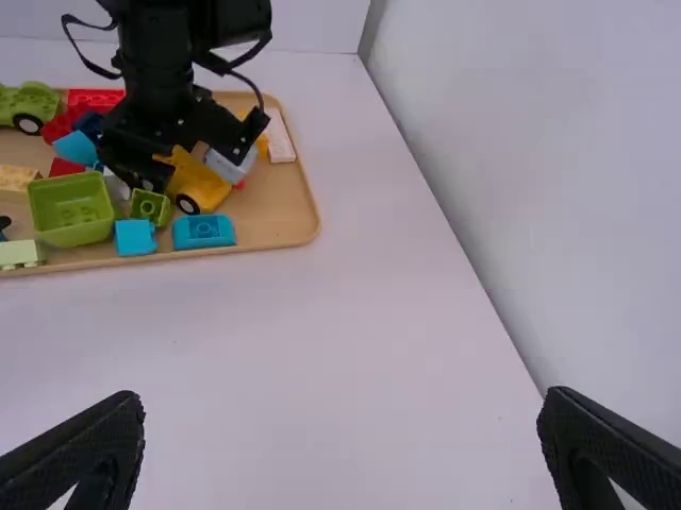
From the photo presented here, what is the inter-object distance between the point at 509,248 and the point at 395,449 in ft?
0.874

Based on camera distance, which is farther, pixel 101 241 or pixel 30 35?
pixel 30 35

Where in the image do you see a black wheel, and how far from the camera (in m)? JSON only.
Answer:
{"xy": [187, 204], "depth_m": 0.448}

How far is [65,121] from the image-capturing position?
1.540 ft

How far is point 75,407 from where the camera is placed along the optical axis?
0.332 metres

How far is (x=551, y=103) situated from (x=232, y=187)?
1.180 feet

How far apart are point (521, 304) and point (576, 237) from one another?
10.6 centimetres

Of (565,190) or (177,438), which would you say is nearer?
(177,438)

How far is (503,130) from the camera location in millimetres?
482

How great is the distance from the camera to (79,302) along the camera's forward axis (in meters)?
0.381

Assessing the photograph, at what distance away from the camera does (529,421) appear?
41.9 centimetres

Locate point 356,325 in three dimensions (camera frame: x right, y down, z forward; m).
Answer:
(0.016, 0.068, 0.435)

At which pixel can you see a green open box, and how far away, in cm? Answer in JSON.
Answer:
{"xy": [71, 209], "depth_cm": 40.7}

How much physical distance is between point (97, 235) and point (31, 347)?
111 mm

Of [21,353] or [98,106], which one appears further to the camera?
[98,106]

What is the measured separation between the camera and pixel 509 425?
0.411 m

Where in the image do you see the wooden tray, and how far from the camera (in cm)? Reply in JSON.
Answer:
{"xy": [286, 211], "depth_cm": 49.6}

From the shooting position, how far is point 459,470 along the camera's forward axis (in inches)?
14.74

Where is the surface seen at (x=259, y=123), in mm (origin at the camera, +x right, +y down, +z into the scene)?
(-83, -137, 419)

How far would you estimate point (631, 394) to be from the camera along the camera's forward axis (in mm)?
373
